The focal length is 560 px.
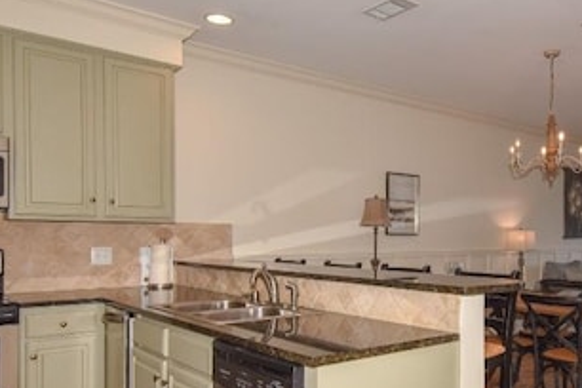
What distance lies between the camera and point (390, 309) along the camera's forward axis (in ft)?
7.59

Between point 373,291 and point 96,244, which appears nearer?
point 373,291

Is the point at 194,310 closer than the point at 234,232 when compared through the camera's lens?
Yes

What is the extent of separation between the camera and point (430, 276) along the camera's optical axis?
2606 mm

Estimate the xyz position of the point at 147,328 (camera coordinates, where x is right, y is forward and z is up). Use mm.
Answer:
(-674, 2923, -667)

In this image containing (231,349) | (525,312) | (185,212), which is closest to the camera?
(231,349)

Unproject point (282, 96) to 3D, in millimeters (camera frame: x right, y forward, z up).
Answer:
(-29, 5078, 831)

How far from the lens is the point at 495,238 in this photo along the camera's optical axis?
658 centimetres

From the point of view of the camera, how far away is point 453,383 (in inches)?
78.7

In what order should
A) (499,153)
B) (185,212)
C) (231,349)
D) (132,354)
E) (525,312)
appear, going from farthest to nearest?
(499,153), (185,212), (525,312), (132,354), (231,349)

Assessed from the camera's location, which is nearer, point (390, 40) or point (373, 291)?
point (373, 291)

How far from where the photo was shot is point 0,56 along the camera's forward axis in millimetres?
3648

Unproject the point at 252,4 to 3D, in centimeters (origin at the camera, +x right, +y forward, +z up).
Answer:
(-20, 376, 117)

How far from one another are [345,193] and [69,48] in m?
2.54

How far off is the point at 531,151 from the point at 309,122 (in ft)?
11.2

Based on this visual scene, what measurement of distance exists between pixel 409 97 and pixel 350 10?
2247 millimetres

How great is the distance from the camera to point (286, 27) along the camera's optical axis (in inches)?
162

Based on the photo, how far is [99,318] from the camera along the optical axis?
351 cm

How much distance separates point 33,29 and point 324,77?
7.58ft

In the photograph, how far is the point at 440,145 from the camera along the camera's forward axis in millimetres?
6133

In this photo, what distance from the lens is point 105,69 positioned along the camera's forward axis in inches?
155

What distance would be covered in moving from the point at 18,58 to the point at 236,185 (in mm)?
1695

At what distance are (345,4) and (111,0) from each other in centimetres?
141
